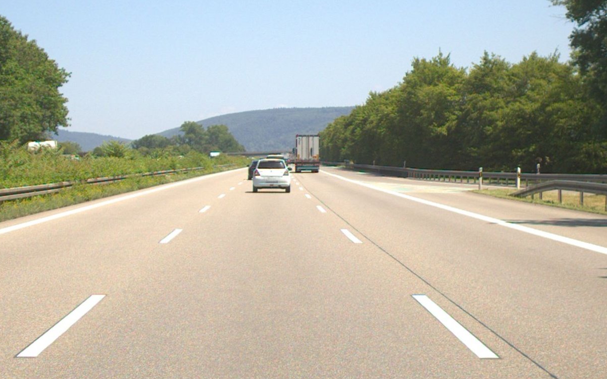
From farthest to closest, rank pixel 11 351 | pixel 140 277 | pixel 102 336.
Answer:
pixel 140 277
pixel 102 336
pixel 11 351

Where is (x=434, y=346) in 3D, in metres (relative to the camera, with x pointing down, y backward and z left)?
(1.27, -14.06, -1.07)

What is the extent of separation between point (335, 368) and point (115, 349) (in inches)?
82.1

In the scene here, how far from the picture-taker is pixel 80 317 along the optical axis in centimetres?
1641

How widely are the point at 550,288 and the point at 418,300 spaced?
2.22 meters

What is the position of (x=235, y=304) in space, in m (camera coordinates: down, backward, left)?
(1.19, -17.94, 0.71)

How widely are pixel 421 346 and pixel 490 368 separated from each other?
1562mm

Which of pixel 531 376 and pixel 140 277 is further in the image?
pixel 140 277

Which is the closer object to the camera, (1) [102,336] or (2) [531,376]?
(2) [531,376]

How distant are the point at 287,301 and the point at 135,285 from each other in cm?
288

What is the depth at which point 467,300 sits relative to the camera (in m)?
18.5

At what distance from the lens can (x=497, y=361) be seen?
13022mm

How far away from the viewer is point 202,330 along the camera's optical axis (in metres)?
15.4

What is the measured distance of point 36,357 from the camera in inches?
518

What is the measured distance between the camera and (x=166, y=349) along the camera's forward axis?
45.2ft

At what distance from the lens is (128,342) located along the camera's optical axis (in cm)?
1427

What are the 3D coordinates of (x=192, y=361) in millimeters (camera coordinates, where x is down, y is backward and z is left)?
(1281, -12898, 833)

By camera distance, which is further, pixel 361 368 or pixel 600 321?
pixel 600 321

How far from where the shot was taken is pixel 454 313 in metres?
17.0

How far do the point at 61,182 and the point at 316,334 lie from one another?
4004 centimetres

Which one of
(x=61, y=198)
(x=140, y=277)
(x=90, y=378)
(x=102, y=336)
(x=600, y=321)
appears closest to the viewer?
(x=90, y=378)

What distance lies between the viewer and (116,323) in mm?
15980

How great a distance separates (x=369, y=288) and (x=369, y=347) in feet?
20.3
